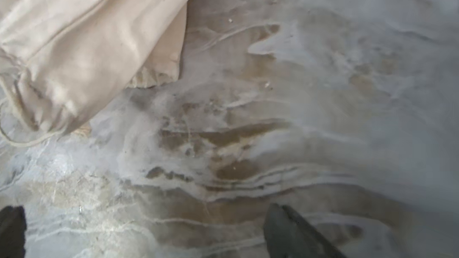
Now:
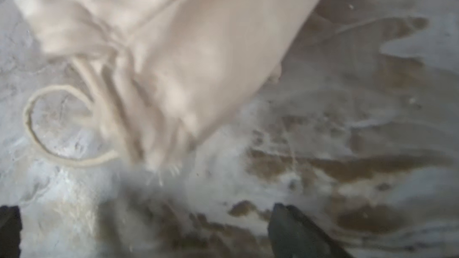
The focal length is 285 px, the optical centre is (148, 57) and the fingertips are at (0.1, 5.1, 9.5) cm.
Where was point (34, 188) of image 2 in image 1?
[13, 174]
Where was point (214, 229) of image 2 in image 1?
[136, 189]
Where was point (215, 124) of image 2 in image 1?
[91, 107]
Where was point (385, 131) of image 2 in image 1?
[248, 108]
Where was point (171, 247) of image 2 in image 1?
[108, 205]
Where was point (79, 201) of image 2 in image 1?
[45, 180]
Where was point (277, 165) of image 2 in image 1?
[178, 139]
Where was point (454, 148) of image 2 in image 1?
[291, 116]
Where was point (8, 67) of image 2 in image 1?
out of view
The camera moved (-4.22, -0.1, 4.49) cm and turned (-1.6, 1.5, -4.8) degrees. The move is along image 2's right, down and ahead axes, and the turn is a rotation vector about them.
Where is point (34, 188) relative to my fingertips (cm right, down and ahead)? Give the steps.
Same point in image 1: (13, 174)
Lens distortion: small
Without the rotation = (13, 174) rotated by (1.6, -1.5, 4.8) degrees = (-4, 154)
Shift in x = -4 - 34 = -38 px
Pixels from centre = -4 - 148 = -152 px
Depth = (focal length × move right - pixels from centre × move ahead) / shift = (285 × (-4.22) - (-152) × 4.49) / (-38) = (-1202.7 - (-682.48)) / (-38) = -520.22 / (-38) = 13.7 cm
Right of the camera ≈ -5.4 cm
Down from the camera ≈ 5.8 cm
From the fingertips = (right, down, depth) - fingertips = (-5.4, 5.8, 13.7) - (0.1, 5.1, 9.5) = (-5.5, 0.7, 4.2) cm
Between the fingers? no
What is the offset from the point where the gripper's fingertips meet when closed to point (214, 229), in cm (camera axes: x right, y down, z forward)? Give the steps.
Same point in image 1: (136, 189)
Lens distortion: small
Without the rotation = (136, 189) rotated by (1.6, -1.5, 4.8) degrees = (118, 178)
Shift in x = 118 - 214 = -96 px
Pixels from centre = 118 - 148 = -30 px
Depth = (focal length × move right - pixels from centre × move ahead) / shift = (285 × (-4.22) - (-30) × 4.49) / (-96) = (-1202.7 - (-134.7)) / (-96) = -1068 / (-96) = 11.1 cm
Right of the camera ≈ 2.6 cm
Down from the camera ≈ 6.3 cm
From the fingertips = (right, down, depth) - fingertips = (2.6, 6.3, 11.1) - (0.1, 5.1, 9.5) = (2.5, 1.2, 1.6) cm
Between the fingers? maybe
